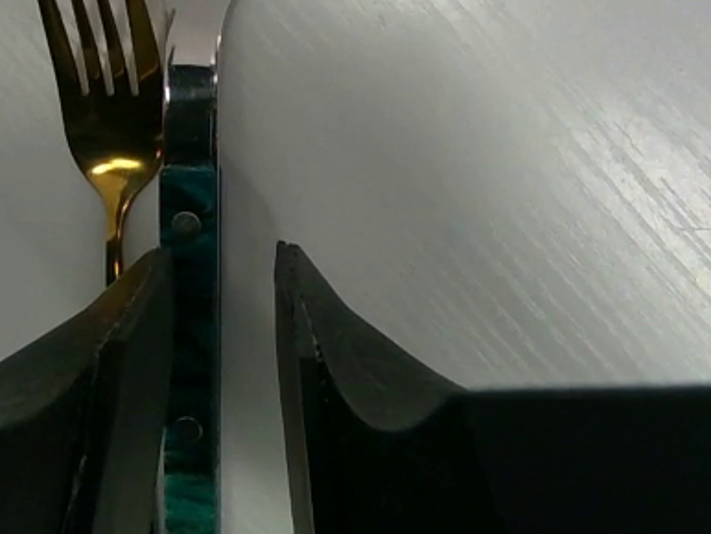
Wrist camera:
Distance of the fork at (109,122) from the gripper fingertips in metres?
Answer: 0.039 meters.
